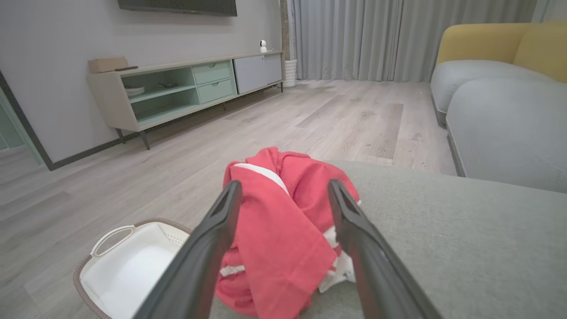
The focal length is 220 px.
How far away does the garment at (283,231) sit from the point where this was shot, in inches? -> That's 6.0 inches.
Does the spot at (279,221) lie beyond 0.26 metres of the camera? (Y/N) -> N
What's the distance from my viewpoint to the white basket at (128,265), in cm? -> Approximately 55.5 centimetres.
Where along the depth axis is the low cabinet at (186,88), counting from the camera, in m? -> It's about 1.653 metres away.
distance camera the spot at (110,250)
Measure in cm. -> Looks like 54.6 centimetres.
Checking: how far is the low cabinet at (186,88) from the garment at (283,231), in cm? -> Close to 180.4 centimetres.
